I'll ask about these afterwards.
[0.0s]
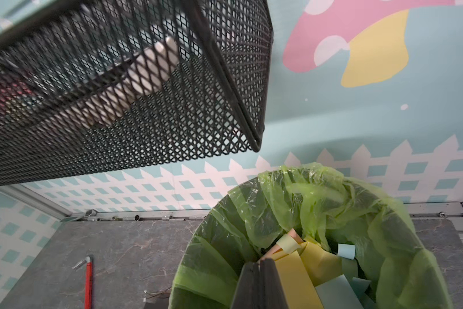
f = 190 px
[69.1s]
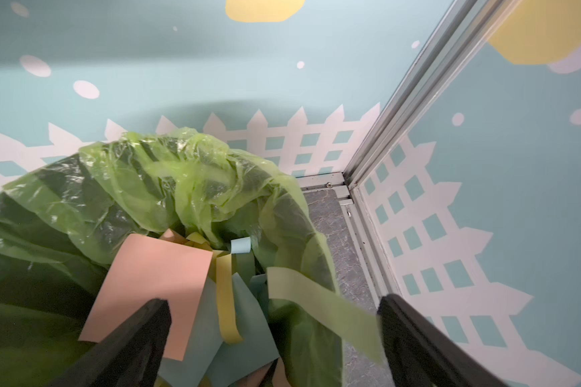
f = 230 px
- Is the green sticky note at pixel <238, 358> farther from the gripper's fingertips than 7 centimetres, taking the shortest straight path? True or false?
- True
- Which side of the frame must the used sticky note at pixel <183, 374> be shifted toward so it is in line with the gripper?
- Right
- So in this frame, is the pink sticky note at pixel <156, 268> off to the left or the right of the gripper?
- Left
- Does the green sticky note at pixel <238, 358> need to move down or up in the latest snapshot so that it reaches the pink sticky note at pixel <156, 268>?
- Up
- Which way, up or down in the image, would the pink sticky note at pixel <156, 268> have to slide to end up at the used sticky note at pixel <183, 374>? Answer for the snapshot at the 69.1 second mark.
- Down
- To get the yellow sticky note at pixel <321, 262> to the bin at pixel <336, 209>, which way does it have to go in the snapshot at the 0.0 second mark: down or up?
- Up
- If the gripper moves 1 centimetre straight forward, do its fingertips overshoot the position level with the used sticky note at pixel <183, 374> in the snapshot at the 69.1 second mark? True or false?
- False
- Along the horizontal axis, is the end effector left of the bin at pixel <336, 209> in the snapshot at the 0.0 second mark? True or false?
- True
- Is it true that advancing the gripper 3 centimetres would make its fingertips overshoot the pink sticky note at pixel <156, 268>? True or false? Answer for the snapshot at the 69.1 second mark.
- False
